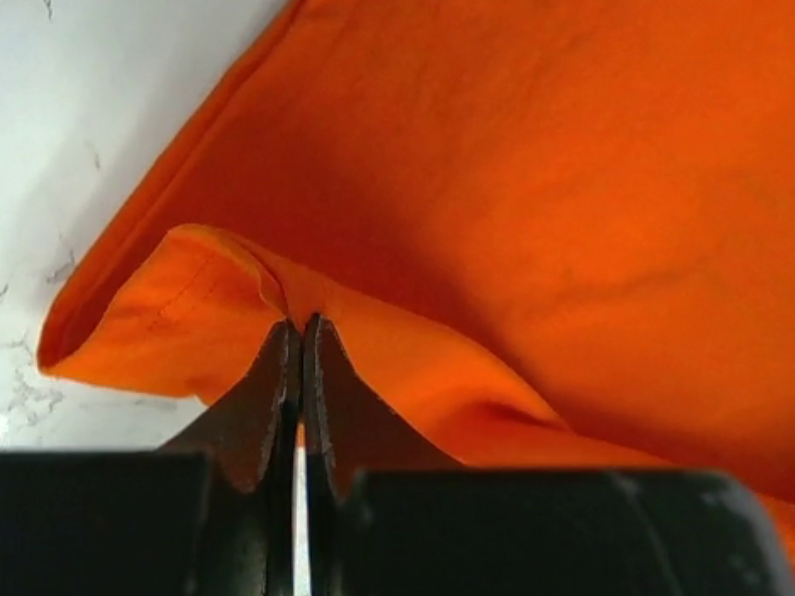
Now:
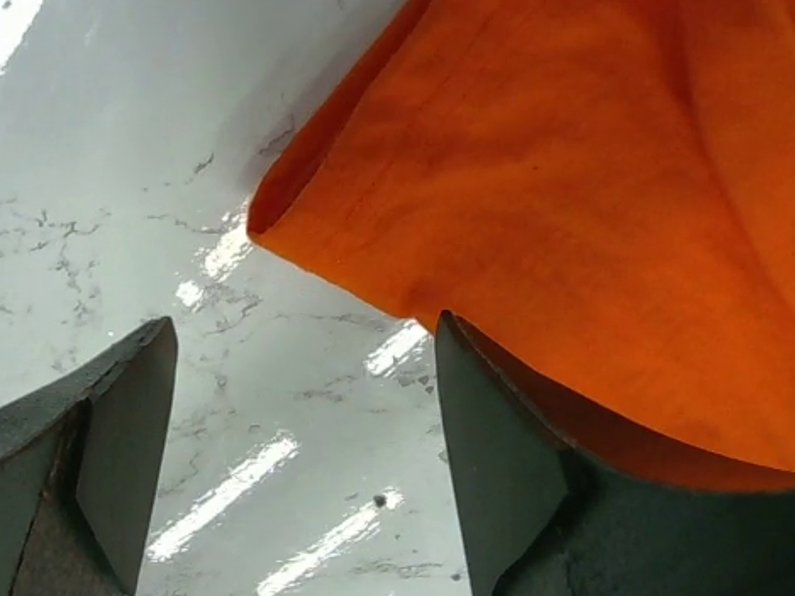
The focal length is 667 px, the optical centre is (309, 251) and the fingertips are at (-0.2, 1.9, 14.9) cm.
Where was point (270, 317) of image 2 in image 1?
[75, 408]
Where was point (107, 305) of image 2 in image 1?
out of view
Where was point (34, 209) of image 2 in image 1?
out of view
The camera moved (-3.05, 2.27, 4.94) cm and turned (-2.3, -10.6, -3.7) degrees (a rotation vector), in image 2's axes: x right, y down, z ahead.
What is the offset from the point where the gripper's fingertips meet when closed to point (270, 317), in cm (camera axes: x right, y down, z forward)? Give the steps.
In image 1: (75, 408)
Lens distortion: small
With the camera's turn undone = (75, 408) rotated by (2.3, 10.6, 3.7) degrees = (200, 363)
Shift in x = 200 − 270 = -70 px
Pixels from centre = 200 − 309 = -109 px
Depth = (focal length × move right − pixels from centre × move ahead) ÷ shift = (667 × (-3.05) − (-109) × 4.94) ÷ (-70) = (-2034.35 − (-538.46)) ÷ (-70) = -1495.89 ÷ (-70) = 21.4 cm
Right of the camera = (x − centre x) × depth ÷ focal length = (270 − 309) × 21.4 ÷ 667 = -1.3 cm
Down from the camera = (y − centre y) × depth ÷ focal length = (317 − 251) × 21.4 ÷ 667 = 2.1 cm
From the fingertips = (right, down, depth) − fingertips = (-1.3, 2.1, 21.4) − (-0.2, 1.9, 14.9) = (-1.1, 0.2, 6.5) cm
Would closing now pinch that exact spot? no
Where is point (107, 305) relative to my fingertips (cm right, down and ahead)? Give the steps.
In image 1: out of view, so can't triangulate
Depth by eye ≈ 19.7 cm
Right of the camera = (x − centre x) × depth ÷ focal length = (107 − 309) × 19.7 ÷ 667 = -6.0 cm
Down from the camera = (y − centre y) × depth ÷ focal length = (305 − 251) × 19.7 ÷ 667 = 1.6 cm
From the fingertips = (right, down, depth) − fingertips = (-6.0, 1.6, 19.7) − (-0.2, 1.9, 14.9) = (-5.8, -0.3, 4.8) cm
Would closing now pinch that exact spot? no
